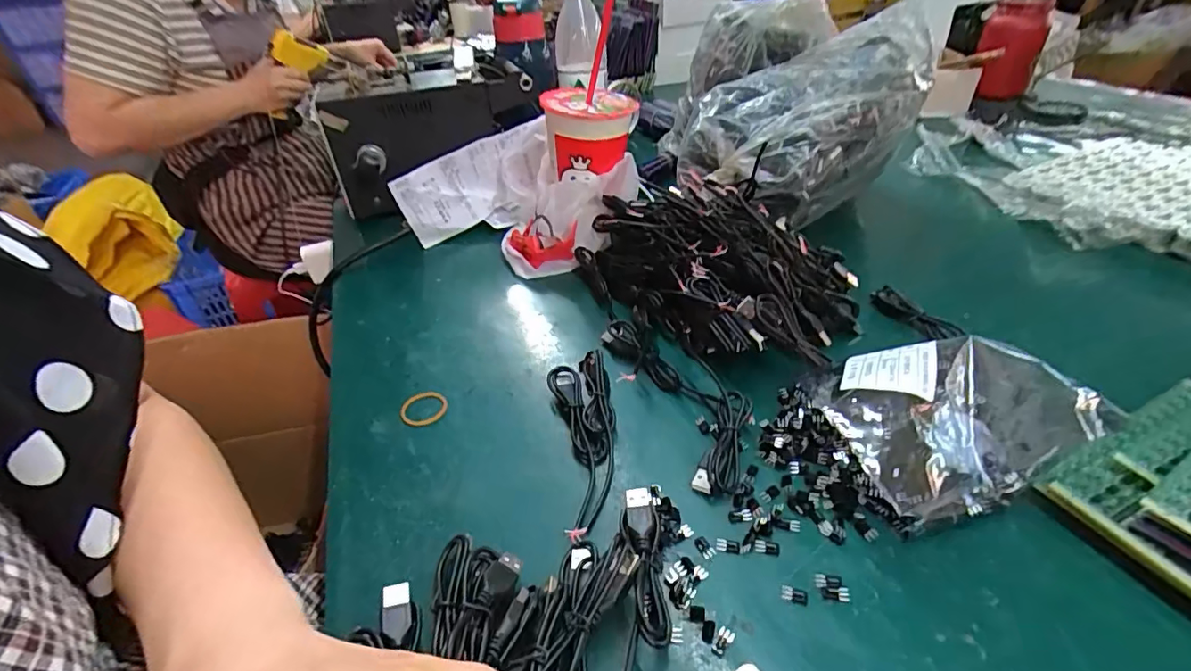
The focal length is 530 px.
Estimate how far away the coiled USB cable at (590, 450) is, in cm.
34.6
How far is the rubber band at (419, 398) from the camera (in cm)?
38.0
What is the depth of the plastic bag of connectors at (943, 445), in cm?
31.3
